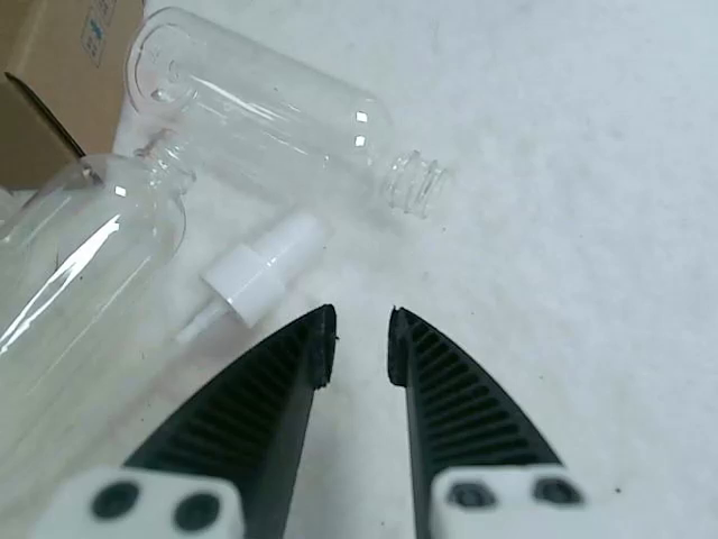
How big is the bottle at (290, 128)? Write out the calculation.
Real size ~ 14.2 cm
Endpoints: (127, 55), (437, 194)
Apparent size = sqrt((437 - 127)**2 + (194 - 55)**2) = 340 px
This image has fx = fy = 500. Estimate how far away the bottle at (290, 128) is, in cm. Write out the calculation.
Distance from the camera = focal length * real size / apparent size = 500 * 14.2 / 340 = 20.9 cm
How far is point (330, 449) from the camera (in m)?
0.152
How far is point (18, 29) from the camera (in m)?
0.147
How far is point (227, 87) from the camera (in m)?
0.214
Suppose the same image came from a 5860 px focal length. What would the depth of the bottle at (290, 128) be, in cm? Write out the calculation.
Distance from the camera = focal length * real size / apparent size = 5860 * 14.2 / 340 = 244.7 cm
